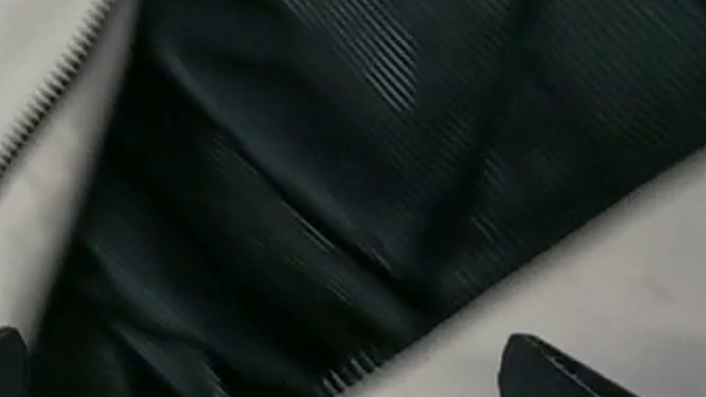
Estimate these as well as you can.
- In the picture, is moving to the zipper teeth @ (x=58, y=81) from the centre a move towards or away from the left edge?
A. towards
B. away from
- A
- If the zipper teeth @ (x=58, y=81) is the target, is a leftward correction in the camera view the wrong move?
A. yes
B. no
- B
